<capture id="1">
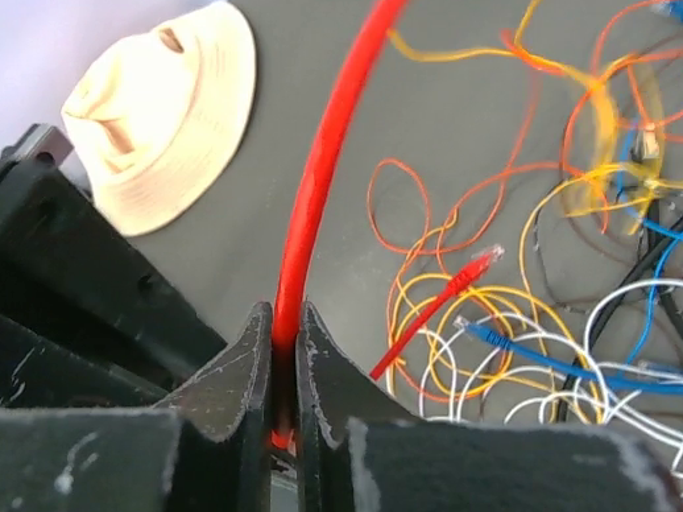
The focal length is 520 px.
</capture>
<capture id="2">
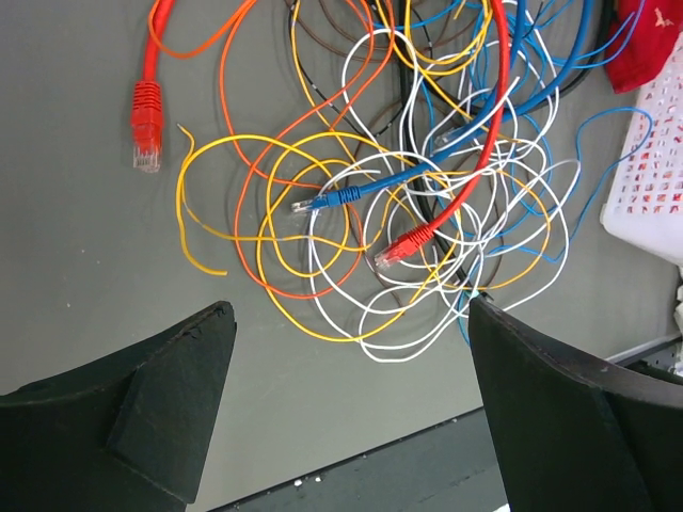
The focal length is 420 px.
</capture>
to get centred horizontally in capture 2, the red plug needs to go right.
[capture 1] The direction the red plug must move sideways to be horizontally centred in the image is left.
